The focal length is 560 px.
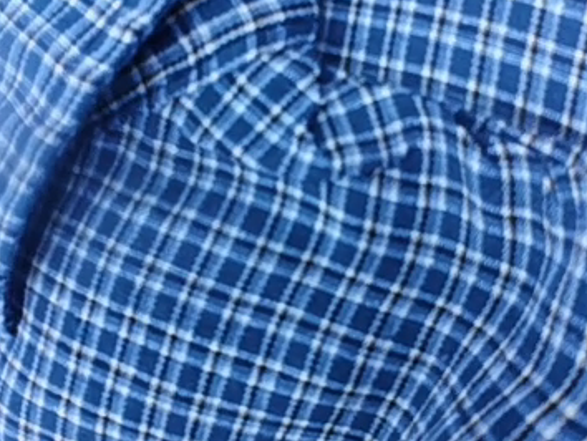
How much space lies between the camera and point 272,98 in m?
0.080

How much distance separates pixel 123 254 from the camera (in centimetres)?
8.6

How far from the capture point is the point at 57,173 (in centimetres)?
8.6

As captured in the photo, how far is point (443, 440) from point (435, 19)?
60 millimetres

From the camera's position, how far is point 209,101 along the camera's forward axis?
82 millimetres

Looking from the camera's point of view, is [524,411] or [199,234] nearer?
[524,411]

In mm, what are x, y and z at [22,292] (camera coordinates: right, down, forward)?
(-46, 12, 88)

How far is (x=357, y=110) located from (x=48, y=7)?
5.0 centimetres

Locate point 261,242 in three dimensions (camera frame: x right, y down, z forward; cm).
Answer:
(-0.5, 0.3, 8.5)

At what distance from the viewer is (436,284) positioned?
81mm

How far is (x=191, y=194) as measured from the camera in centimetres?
8.6

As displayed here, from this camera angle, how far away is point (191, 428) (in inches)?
3.39

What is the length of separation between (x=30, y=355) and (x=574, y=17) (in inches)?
3.97

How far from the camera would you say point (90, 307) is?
0.282 ft

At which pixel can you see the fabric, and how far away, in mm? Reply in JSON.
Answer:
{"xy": [327, 300], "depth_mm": 84}

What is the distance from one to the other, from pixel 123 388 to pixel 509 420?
59mm

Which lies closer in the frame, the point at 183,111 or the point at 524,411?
the point at 524,411
